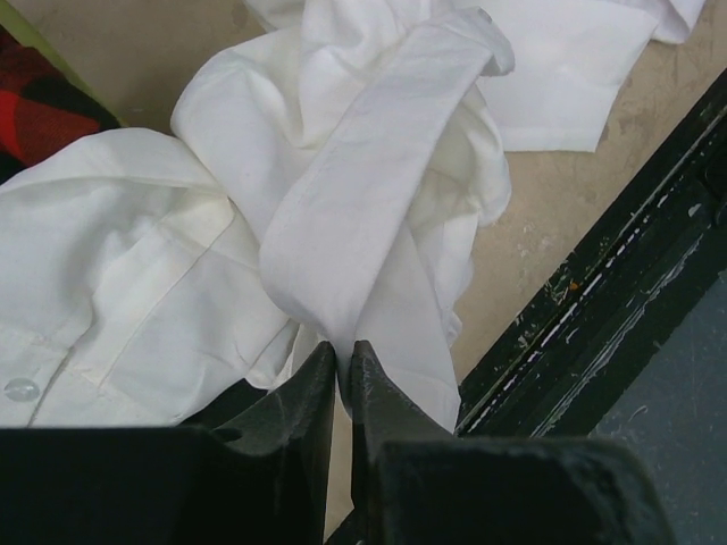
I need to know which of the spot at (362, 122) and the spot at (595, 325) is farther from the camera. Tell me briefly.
The spot at (595, 325), I'd say.
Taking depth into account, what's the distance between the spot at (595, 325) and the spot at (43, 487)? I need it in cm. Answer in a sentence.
The distance is about 50.2 centimeters.
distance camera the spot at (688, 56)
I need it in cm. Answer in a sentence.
It's 45.0 centimeters away.
